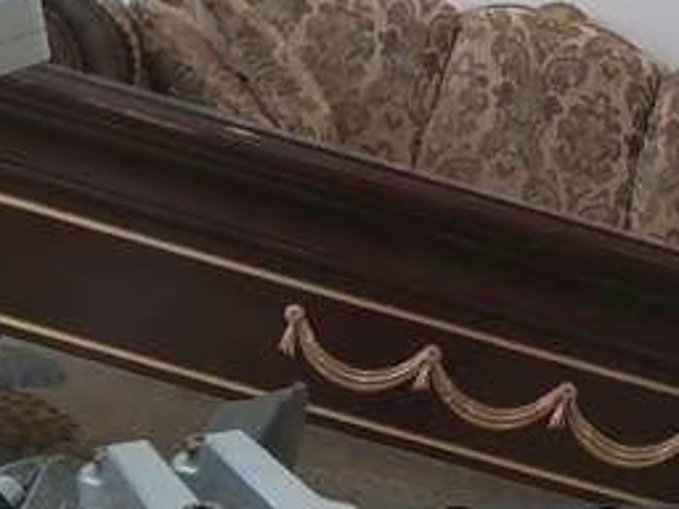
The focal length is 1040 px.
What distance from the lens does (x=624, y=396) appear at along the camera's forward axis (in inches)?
31.92

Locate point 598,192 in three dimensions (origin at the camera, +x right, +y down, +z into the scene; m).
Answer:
(0.641, -0.155, 2.527)

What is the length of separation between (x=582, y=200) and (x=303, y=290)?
1785 millimetres

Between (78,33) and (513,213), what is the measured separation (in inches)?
57.42

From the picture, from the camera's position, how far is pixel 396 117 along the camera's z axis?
8.384 feet

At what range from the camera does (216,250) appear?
828 mm

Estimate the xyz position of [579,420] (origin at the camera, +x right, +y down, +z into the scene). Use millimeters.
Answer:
(190, 131, 818)

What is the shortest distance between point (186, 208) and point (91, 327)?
0.12 metres

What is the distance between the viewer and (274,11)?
8.410 feet

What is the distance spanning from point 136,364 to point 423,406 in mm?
227

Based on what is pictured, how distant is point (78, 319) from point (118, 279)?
45 millimetres

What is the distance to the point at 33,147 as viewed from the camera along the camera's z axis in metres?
0.83

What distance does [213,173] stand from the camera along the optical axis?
0.81 metres

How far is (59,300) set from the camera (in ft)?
2.78

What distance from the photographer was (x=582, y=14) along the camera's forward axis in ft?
8.87

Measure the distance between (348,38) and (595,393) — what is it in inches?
73.85

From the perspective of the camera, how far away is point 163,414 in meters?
1.76

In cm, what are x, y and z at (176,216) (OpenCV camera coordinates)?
(-12.5, -3.1, 82.7)
